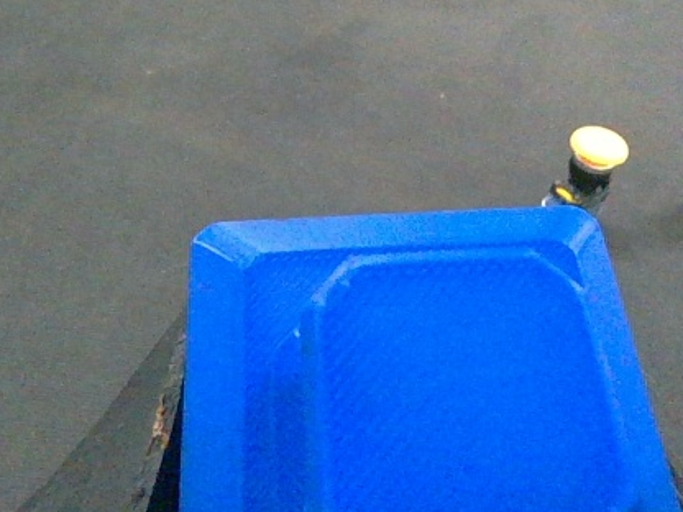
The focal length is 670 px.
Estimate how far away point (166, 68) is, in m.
0.652
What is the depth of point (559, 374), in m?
0.065
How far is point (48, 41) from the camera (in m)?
0.673
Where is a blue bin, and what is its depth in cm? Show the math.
Location: (416, 381)
Opposite edges: (186, 378), (642, 378)
Size in pixels = 642 - 186 = 456 px
True size ≈ 4.6 cm
Depth = focal length * true size / size in pixels = 670 * 4.6 / 456 = 6.8 cm
